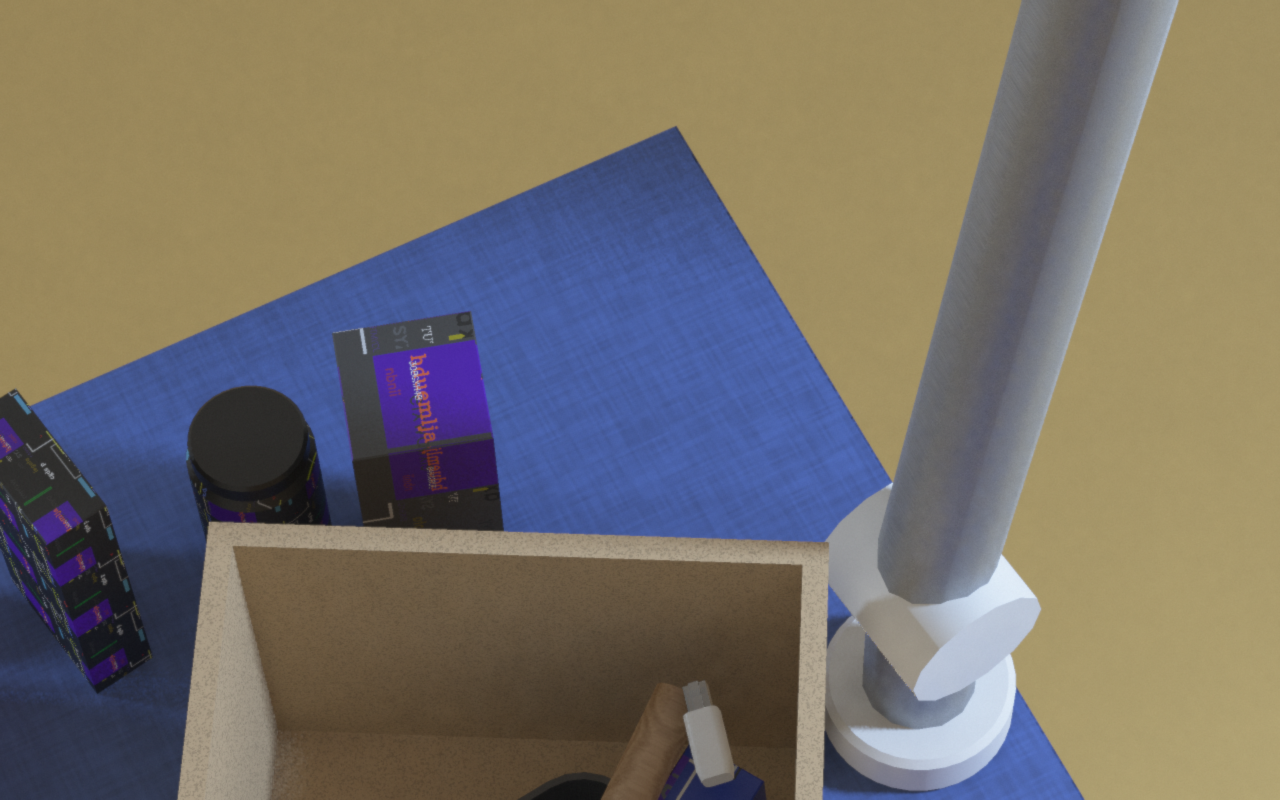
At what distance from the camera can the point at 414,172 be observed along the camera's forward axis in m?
3.24

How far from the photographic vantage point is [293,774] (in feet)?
6.73

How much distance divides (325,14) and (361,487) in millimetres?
1432

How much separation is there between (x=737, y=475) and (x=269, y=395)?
274 mm

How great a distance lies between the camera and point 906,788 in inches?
80.17

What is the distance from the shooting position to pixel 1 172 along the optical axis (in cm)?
325.2

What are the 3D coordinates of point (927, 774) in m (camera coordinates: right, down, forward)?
(0.149, 0.195, 2.019)

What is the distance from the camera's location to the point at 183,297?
3.19 metres

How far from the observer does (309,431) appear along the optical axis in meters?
2.04

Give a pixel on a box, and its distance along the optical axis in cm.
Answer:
(65, 550), 194.0 cm

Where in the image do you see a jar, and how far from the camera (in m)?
(255, 461), 2.006 m

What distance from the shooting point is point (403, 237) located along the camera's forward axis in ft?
10.54

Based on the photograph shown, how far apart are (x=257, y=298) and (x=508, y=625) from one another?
1.29m

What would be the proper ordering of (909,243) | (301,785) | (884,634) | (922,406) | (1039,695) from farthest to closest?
(909,243) → (1039,695) → (301,785) → (884,634) → (922,406)

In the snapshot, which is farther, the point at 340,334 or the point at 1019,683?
the point at 1019,683

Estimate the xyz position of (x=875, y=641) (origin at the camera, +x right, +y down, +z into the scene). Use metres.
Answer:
(0.117, 0.120, 1.927)

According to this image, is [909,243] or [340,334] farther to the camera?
[909,243]

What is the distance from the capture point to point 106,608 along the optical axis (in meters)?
2.01

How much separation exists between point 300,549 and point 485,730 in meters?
0.22
